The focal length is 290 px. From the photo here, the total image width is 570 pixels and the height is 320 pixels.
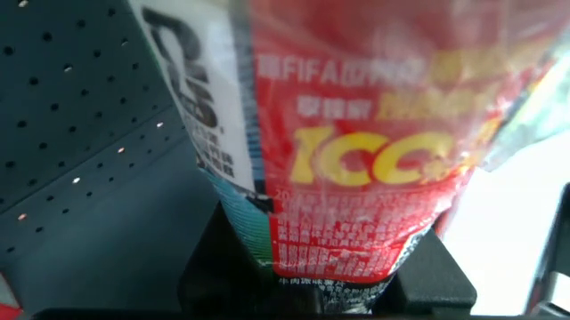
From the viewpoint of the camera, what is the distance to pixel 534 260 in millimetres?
433

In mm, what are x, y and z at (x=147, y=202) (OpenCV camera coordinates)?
(-146, 42, 309)

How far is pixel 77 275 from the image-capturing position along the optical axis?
26.0 cm

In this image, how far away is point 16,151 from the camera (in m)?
0.228

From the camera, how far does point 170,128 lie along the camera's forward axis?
1.110 feet

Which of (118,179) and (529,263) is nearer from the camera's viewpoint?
(118,179)

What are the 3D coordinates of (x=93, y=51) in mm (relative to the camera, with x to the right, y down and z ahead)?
(-156, -91, 236)

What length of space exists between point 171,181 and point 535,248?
53.7 cm

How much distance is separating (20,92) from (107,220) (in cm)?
13.8

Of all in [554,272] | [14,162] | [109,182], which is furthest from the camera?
[554,272]

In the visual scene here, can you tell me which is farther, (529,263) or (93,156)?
(529,263)

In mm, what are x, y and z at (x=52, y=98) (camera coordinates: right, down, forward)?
(-185, -52, 230)

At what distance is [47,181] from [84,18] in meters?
0.146

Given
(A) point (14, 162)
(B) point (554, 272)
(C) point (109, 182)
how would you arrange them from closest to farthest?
(A) point (14, 162)
(C) point (109, 182)
(B) point (554, 272)

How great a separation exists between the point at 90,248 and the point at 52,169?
0.081 m

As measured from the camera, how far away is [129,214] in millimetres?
299

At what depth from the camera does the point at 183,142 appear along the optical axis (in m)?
0.358

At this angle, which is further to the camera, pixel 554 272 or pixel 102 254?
pixel 554 272

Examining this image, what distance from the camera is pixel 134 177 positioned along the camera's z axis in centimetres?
32.2

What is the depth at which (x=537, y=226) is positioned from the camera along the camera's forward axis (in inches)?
18.22

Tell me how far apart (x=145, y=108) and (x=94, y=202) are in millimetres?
110

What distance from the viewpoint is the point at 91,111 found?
25.8cm

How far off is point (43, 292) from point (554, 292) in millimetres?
576
